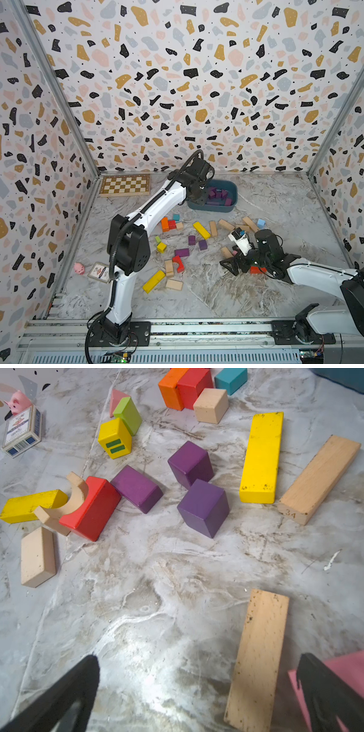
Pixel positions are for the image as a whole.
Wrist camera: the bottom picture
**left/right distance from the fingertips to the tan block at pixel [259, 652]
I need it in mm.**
Approximately 35 millimeters right.

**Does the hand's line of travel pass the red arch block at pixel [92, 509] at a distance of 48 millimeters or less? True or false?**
False.

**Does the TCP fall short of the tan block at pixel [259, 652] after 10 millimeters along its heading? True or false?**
True.

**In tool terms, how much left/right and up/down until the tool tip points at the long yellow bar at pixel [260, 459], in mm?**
Needs 52 millimeters right and 73 millimeters up to point at the long yellow bar at pixel [260, 459].

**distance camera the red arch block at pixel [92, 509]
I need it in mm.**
It's about 207 millimeters away.

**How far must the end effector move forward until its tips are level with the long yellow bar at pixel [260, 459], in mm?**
133 millimeters ahead.

